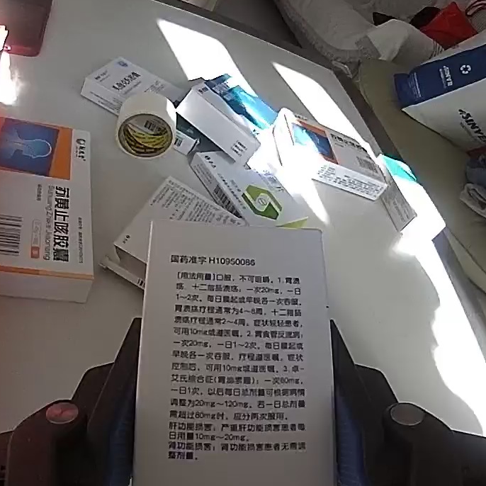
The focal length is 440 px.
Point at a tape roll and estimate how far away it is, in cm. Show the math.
Pixel: (146, 122)
Endpoints: (146, 92), (146, 158)
Size in pixels = 158 − 92 = 66 px
Actual size ≈ 5.5 cm
Depth = focal length × actual size / size in pixels = 440 × 5.5 / 66 = 36.7 cm
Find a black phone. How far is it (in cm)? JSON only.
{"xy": [16, 7], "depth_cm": 41.8}
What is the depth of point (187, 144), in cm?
37.9
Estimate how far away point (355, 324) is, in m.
0.341
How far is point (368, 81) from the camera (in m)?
1.192
